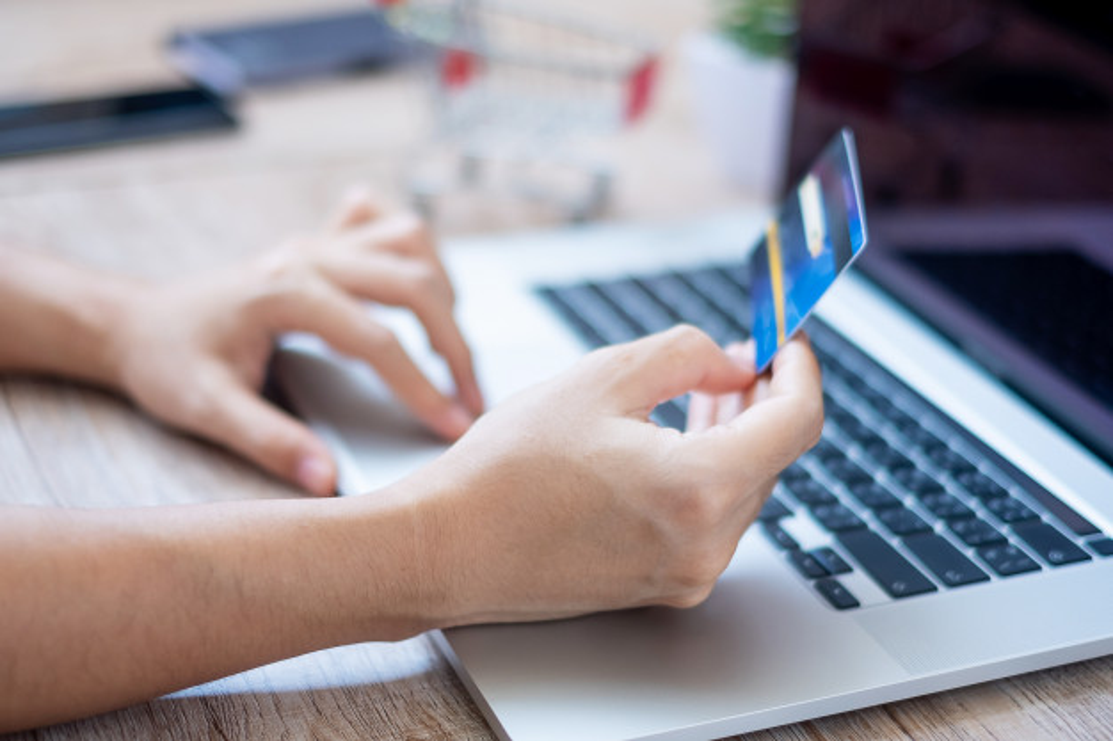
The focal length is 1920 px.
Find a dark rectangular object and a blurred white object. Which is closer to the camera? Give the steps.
Dark rectangular object: pixel (287, 48), depth ≈ 117.0 cm
Blurred white object: pixel (742, 111), depth ≈ 100.2 cm
Depths: 100.2 < 117.0
Closer: blurred white object
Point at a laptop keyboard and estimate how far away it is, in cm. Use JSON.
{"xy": [864, 461], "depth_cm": 68.4}
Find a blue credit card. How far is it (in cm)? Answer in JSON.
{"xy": [806, 246], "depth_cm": 63.3}
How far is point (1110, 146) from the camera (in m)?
0.716
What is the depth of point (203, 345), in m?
0.720
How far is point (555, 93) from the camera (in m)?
0.989
